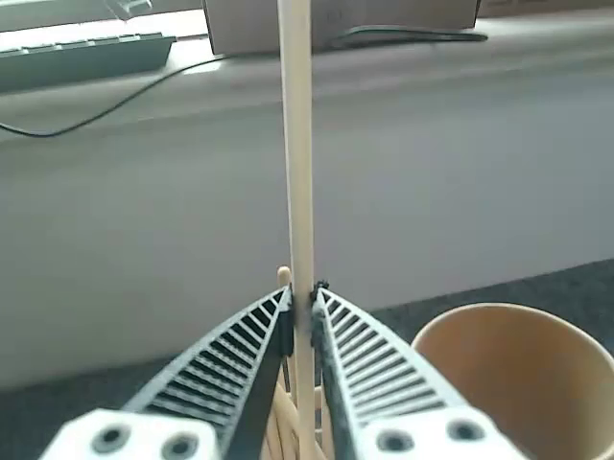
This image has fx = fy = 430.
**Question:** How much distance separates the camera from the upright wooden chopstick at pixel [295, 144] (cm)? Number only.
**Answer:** 10

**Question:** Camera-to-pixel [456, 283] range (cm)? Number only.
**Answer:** 47

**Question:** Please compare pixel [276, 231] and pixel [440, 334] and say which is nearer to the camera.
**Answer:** pixel [440, 334]

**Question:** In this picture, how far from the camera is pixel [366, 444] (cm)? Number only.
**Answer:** 7

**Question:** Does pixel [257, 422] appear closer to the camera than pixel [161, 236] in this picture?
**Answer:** yes

